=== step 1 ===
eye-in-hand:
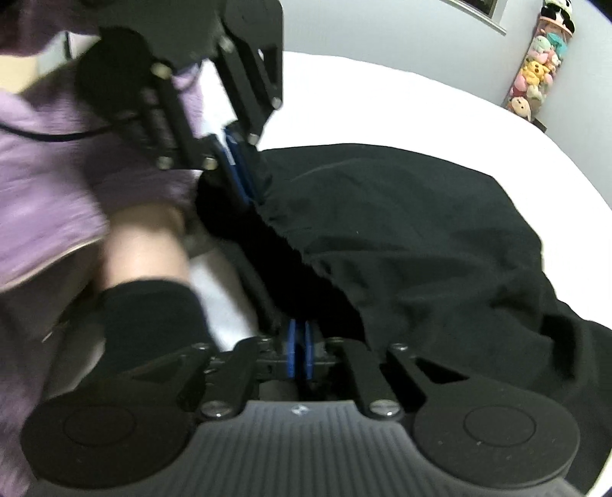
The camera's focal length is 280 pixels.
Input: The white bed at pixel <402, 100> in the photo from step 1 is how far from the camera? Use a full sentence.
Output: Relative to the camera, the white bed at pixel <402, 100> in the photo from step 1 sits at a depth of 50.5 cm.
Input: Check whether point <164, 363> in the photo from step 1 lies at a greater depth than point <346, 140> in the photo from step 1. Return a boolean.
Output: false
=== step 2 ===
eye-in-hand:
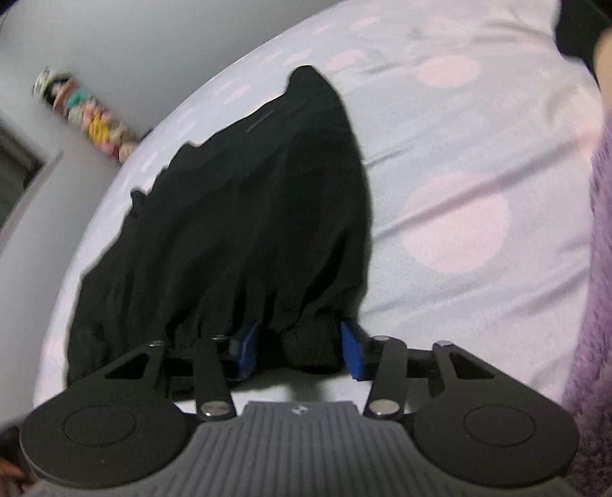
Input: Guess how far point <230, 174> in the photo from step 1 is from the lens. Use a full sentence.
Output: The camera sees point <230, 174> in the photo from step 1 at a depth of 15.9 cm.
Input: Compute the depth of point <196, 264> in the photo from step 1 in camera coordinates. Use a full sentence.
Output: The depth at point <196, 264> in the photo from step 1 is 20.3 cm.
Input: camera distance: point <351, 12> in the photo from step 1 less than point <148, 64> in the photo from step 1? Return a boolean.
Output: false
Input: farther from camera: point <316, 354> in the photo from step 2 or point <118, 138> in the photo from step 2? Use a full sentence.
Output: Between point <316, 354> in the photo from step 2 and point <118, 138> in the photo from step 2, the one lying at greater depth is point <118, 138> in the photo from step 2.
